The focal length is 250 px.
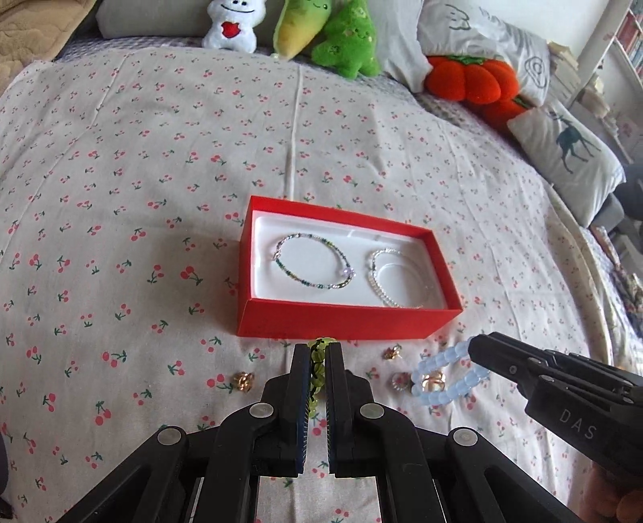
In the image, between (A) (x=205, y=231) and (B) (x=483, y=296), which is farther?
(B) (x=483, y=296)

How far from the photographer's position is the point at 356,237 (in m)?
0.267

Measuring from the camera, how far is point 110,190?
0.781 ft

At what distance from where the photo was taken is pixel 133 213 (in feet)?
0.768

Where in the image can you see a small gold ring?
(243, 380)

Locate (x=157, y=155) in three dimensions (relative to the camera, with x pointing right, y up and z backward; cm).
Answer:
(-18.8, 13.2, -28.0)

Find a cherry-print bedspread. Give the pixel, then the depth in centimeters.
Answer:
[120,200], 23.6 centimeters

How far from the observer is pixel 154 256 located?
0.716 feet

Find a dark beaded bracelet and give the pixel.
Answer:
[314,262]

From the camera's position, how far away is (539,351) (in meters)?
0.139

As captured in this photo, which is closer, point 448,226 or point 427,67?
point 448,226

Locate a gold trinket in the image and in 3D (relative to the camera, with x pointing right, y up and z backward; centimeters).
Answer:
(392, 353), at (6.3, -7.4, -25.2)

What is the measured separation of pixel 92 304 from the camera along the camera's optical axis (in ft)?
0.584

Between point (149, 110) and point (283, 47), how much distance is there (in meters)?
0.350

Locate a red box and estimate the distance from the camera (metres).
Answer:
[342,317], 0.205 metres

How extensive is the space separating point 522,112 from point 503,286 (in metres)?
0.719

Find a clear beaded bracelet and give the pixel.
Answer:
[385,281]

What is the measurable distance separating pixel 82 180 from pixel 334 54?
558 millimetres

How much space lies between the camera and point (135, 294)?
0.644 ft

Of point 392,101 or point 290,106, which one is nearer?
point 290,106

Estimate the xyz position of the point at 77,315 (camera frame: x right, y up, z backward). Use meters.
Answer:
(-0.191, -0.035, -0.168)

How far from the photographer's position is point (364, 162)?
390 mm

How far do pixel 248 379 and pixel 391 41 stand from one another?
807mm
